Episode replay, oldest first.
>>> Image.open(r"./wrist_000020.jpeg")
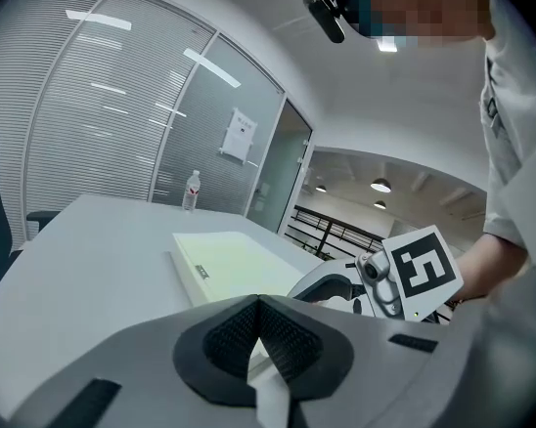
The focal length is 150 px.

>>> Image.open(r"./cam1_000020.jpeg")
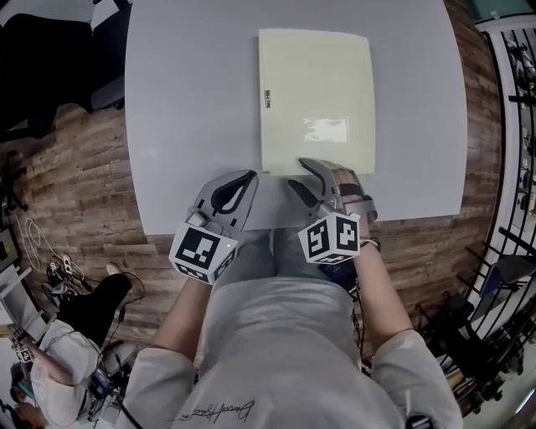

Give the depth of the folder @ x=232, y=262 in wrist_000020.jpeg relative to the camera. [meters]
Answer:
Approximately 0.30 metres
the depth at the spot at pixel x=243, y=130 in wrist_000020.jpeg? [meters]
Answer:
Approximately 1.42 metres
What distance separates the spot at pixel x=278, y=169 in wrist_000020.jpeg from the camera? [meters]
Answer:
Approximately 2.11 metres
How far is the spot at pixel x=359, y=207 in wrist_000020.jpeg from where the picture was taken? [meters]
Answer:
Approximately 4.84 metres
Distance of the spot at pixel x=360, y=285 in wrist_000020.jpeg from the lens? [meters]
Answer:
Approximately 0.15 metres
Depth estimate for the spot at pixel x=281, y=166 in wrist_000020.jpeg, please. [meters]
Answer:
Approximately 2.14 metres
